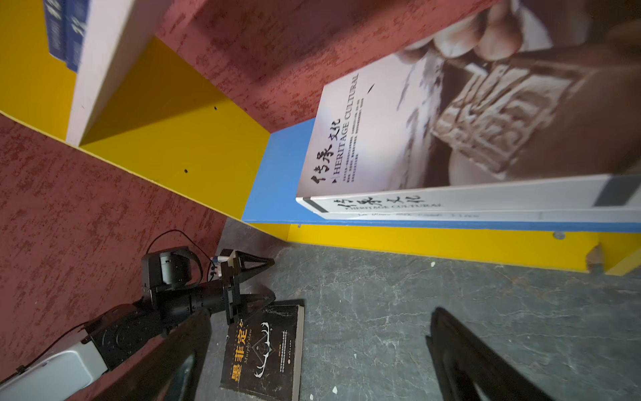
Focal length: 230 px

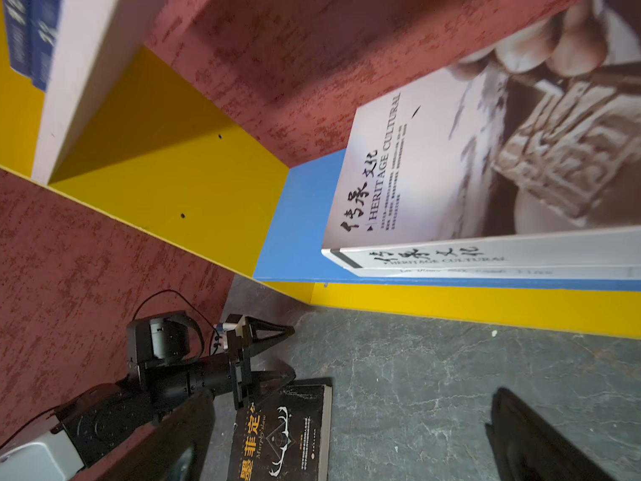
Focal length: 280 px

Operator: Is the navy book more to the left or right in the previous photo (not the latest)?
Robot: left
